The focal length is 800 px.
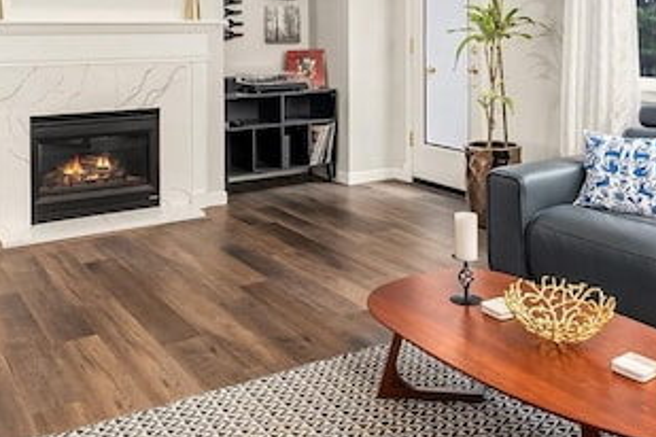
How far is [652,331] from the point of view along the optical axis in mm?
2472

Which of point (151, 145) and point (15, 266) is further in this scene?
point (151, 145)

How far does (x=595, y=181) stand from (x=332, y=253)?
155cm

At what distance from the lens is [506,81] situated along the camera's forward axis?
5490 mm

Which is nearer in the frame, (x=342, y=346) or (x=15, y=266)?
(x=342, y=346)

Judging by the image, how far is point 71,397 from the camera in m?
2.90

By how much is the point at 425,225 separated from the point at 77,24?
8.41ft

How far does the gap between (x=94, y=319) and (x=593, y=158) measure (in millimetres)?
2440

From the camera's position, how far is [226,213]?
18.5ft

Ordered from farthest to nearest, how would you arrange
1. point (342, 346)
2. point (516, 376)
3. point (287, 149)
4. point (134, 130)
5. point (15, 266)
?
point (287, 149) → point (134, 130) → point (15, 266) → point (342, 346) → point (516, 376)

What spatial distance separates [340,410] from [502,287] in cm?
71

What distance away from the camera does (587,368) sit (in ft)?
7.29

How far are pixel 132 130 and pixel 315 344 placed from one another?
8.71 ft

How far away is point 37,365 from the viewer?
124 inches

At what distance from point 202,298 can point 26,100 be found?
1.98 metres

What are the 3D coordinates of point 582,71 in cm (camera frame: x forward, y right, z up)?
(463, 151, 87)

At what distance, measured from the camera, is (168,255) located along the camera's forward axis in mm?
4583

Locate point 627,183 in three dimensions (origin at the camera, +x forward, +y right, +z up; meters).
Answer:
(3.67, 1.38, 0.17)

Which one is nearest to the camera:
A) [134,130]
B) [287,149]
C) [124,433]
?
[124,433]

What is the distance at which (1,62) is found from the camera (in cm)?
478

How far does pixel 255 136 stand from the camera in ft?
21.6

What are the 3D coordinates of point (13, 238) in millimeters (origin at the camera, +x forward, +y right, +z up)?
(4849, -1886, -112)

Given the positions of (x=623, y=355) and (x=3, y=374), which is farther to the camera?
(x=3, y=374)
